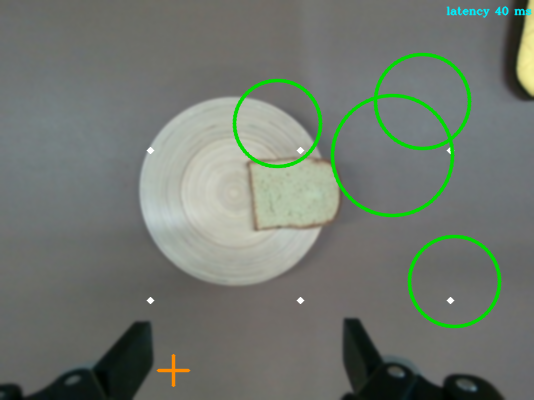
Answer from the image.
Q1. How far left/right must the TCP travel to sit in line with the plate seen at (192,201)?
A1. 0.120m left

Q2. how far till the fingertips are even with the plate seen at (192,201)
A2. 0.387m

